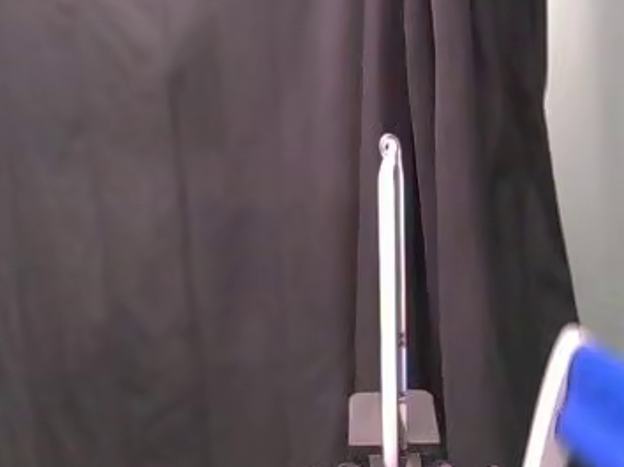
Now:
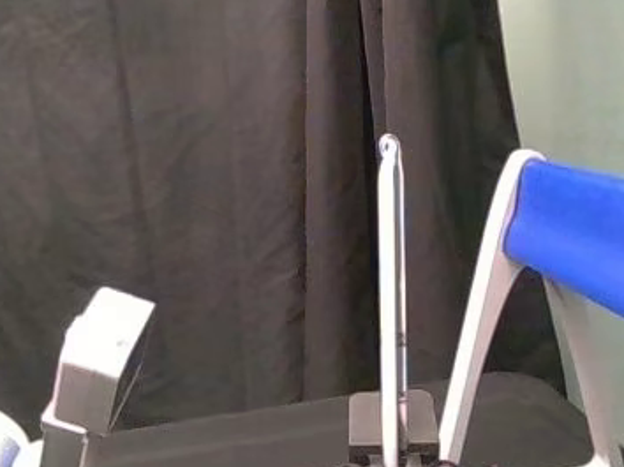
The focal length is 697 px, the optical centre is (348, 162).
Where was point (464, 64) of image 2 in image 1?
[514, 197]
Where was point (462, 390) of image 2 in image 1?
out of view
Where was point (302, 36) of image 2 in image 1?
[355, 160]
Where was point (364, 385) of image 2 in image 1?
out of view
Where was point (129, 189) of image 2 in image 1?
[184, 301]
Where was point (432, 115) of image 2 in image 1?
[483, 251]
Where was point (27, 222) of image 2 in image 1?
[84, 329]
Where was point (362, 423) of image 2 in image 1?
on the gripper
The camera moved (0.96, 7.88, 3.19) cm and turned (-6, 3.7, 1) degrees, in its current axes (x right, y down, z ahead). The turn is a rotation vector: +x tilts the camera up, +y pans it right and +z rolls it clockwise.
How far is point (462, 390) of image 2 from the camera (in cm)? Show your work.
Match in image 1: out of view, so can't triangulate
Depth: about 49.6 cm
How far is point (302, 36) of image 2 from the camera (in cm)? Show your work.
Match in image 1: (355, 160)
Lens distortion: small
Corrected for the turn = (355, 160) rotated by (6, -3.7, -1) degrees = (309, 87)
Parallax in y = 87 - 36 = 51 px
Pixels from centre = 87 - 162 = -75 px
Depth = (focal length * move down - pixels from centre * move ahead) / parallax = (697 * 7.88 - (-75) * 3.19) / 51 = (5492.36 - (-239.25)) / 51 = 5731.61 / 51 = 112.4 cm
